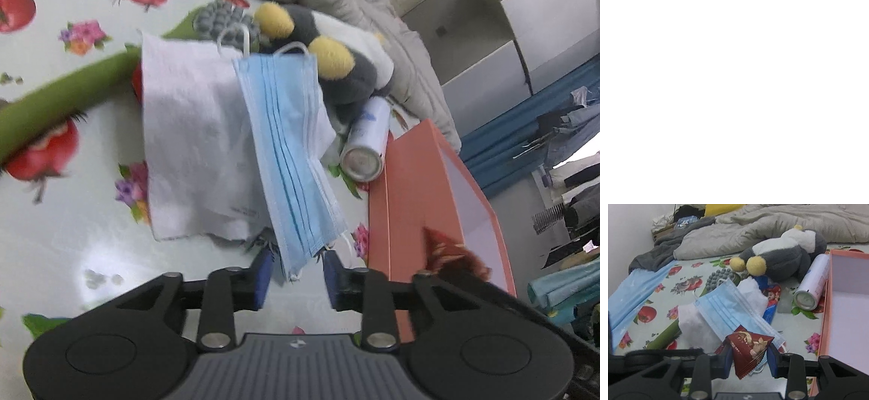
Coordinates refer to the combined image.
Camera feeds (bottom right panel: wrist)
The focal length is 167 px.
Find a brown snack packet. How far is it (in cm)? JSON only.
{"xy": [749, 350], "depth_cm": 13.1}
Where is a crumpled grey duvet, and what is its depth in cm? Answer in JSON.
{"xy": [790, 223], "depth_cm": 58.3}
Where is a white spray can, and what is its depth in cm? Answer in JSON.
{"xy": [810, 285], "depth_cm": 35.1}
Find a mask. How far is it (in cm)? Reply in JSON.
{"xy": [730, 312], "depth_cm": 31.8}
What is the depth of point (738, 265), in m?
0.45
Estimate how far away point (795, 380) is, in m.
0.07
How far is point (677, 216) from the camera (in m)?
1.54
